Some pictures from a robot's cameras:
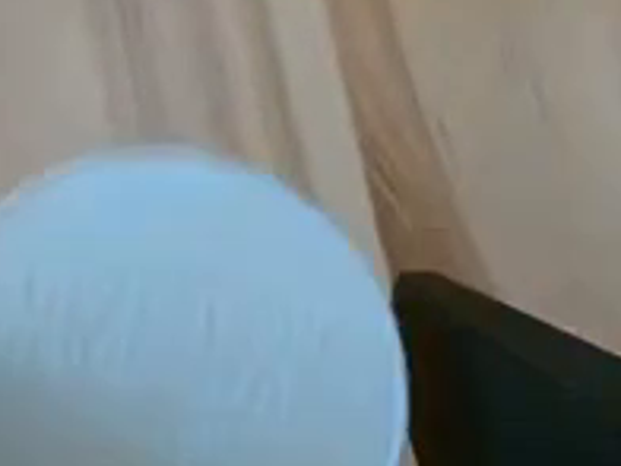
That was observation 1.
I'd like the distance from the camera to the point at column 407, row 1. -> ~18.0 cm
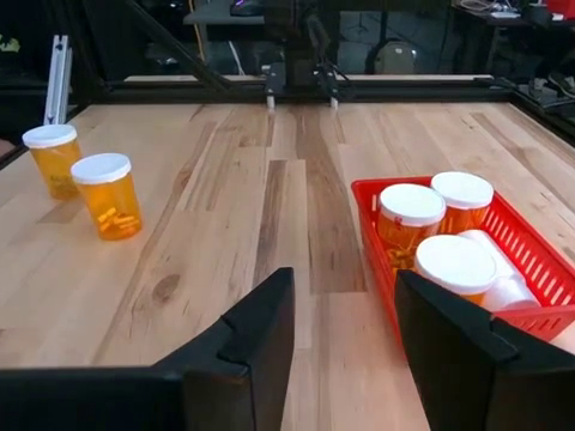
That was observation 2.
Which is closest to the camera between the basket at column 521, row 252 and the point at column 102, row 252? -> The basket at column 521, row 252
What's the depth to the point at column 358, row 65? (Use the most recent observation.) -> ~334.3 cm
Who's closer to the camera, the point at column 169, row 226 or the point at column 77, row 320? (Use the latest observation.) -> The point at column 77, row 320
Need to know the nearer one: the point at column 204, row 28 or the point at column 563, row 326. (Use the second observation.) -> The point at column 563, row 326
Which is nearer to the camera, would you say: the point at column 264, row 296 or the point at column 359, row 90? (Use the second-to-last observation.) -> The point at column 264, row 296
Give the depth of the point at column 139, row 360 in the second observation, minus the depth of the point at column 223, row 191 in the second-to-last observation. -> 15.7 cm
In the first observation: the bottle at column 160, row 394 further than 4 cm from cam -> Yes
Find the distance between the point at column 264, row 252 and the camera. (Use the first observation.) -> ~9.2 cm
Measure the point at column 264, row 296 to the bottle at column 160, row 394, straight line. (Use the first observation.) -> ~1.2 cm
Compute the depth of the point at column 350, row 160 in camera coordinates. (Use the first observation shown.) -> ~17.1 cm
